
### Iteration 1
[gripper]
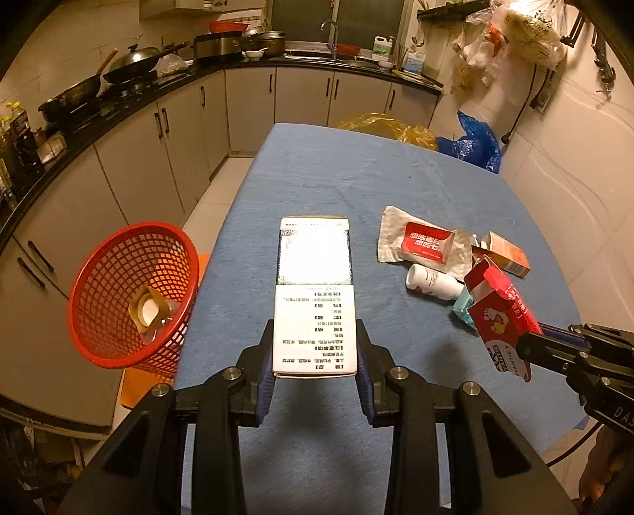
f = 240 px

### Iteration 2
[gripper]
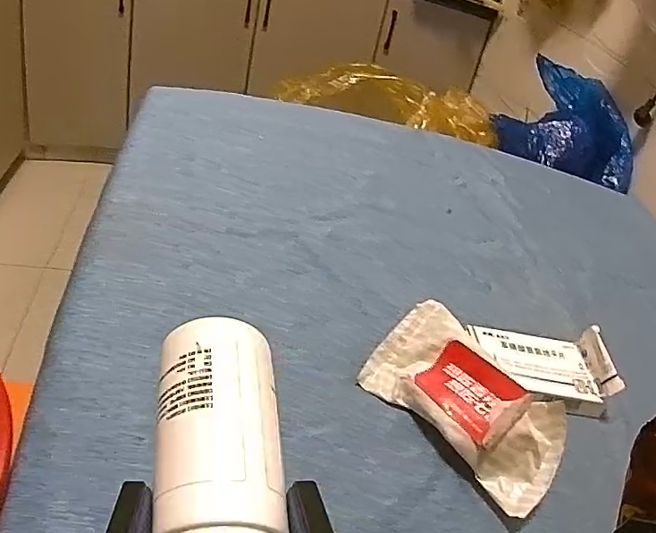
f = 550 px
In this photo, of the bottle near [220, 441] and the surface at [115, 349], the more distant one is the surface at [115, 349].
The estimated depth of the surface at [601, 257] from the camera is 21.5 inches.
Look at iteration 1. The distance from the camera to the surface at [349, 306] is 4.1 inches.
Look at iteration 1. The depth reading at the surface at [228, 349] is 8.2 inches.
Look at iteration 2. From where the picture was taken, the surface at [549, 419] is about 11.1 inches away.
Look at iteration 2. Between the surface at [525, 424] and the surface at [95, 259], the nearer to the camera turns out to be the surface at [525, 424].
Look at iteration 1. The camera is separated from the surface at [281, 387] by 7.6 inches.
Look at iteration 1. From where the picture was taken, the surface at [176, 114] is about 34.3 inches away.
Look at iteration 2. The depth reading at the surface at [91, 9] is 56.3 inches.
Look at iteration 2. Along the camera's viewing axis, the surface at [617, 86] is 39.4 inches out.
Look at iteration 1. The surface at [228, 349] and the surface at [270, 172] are 11.5 inches apart.
